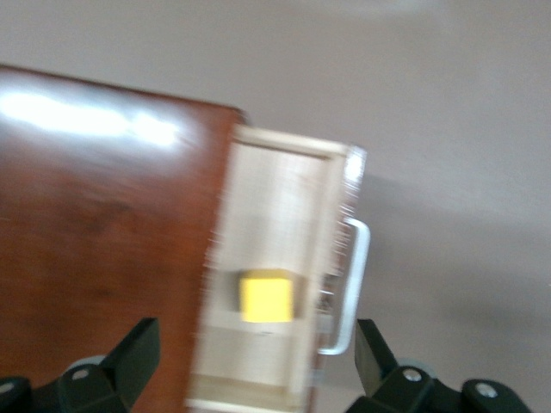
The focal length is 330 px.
- the handle horizontal side vs hand: right
- the yellow block approach depth from the gripper tips: 210 mm
- the handle approach depth from the gripper tips: 374 mm
